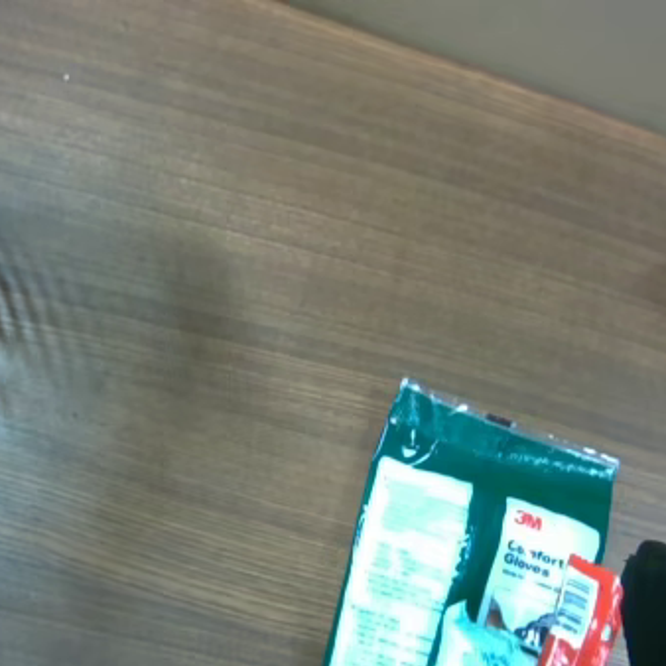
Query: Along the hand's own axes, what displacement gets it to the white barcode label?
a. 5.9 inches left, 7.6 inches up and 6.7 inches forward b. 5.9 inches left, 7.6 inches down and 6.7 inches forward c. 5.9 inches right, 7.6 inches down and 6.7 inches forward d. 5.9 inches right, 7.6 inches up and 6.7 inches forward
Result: c
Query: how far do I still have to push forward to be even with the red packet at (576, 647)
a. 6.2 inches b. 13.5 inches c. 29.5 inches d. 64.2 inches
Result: a
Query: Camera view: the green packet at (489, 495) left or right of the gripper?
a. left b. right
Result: b
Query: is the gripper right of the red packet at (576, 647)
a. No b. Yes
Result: a
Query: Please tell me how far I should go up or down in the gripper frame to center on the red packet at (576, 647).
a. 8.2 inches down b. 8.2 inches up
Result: a
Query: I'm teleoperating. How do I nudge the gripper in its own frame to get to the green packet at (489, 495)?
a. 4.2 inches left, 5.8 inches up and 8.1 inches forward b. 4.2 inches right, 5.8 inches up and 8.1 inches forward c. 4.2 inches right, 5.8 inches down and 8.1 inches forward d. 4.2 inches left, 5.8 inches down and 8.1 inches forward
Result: c
